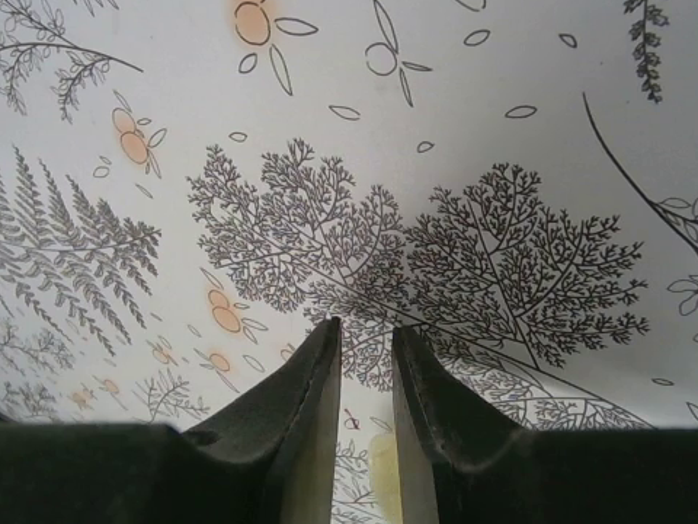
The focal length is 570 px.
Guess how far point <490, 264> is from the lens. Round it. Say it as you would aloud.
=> Twelve centimetres
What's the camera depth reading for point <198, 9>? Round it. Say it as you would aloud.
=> Thirteen centimetres
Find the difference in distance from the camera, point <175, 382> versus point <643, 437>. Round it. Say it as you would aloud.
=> Twenty centimetres
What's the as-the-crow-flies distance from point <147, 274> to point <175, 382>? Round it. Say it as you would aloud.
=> Five centimetres
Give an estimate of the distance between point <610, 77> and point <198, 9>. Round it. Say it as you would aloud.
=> Nine centimetres
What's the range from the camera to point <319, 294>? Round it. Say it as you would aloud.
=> Sixteen centimetres
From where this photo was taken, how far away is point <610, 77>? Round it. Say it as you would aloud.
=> Nine centimetres
